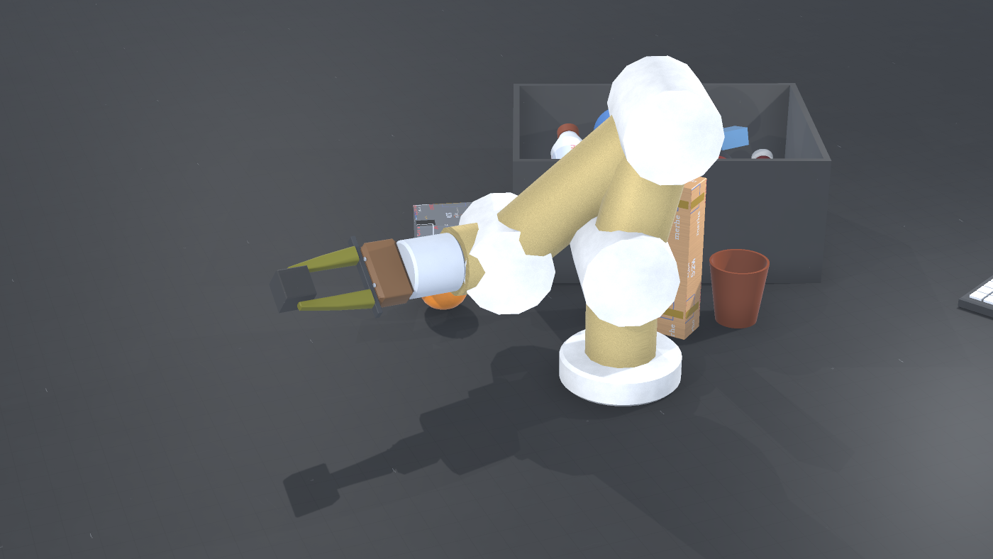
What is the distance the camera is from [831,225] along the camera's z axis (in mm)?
2293

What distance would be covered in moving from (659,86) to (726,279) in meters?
0.35

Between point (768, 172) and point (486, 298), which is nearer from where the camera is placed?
point (486, 298)

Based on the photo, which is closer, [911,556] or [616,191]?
[911,556]

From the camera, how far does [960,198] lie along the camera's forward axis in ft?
7.80

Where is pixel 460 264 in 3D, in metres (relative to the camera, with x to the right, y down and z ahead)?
(-0.041, -0.017, 1.880)

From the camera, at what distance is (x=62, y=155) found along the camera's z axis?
8.385ft

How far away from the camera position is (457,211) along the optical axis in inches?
86.18

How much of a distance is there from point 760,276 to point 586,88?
47.4cm

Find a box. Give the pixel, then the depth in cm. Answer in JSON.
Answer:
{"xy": [687, 261], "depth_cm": 194.0}

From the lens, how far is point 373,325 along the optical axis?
79.81 inches

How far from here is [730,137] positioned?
87.28 inches

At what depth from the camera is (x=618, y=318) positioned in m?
1.80

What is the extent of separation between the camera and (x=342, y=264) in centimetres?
185.3

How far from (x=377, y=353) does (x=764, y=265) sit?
0.49m

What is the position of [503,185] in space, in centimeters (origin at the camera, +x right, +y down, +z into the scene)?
(1.0, -14.0, 243.3)

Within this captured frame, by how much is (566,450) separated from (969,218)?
2.797ft

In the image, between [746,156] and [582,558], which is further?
[746,156]
